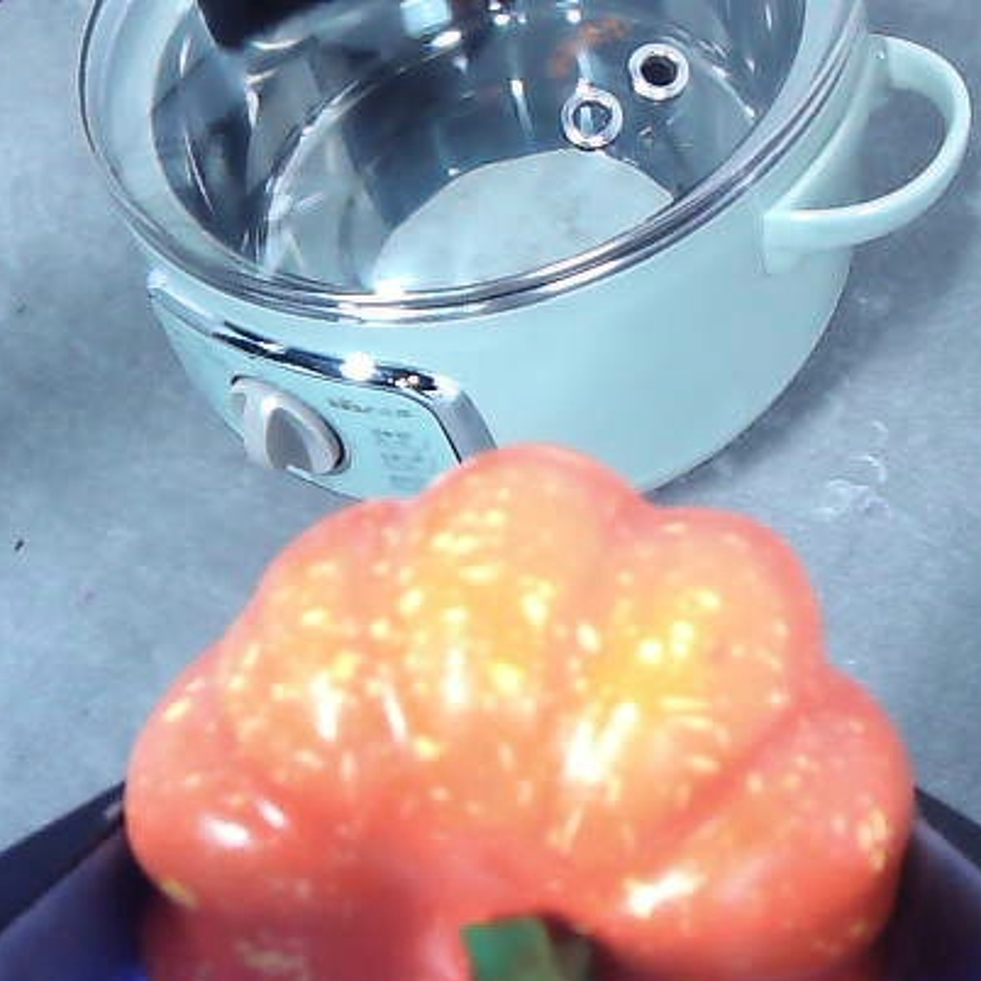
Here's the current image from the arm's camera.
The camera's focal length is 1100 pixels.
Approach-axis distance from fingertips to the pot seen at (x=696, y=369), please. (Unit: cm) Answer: 21.8
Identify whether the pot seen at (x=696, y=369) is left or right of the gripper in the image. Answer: right
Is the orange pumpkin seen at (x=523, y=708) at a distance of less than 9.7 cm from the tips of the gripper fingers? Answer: Yes
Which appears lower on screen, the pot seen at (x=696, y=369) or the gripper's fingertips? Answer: The gripper's fingertips
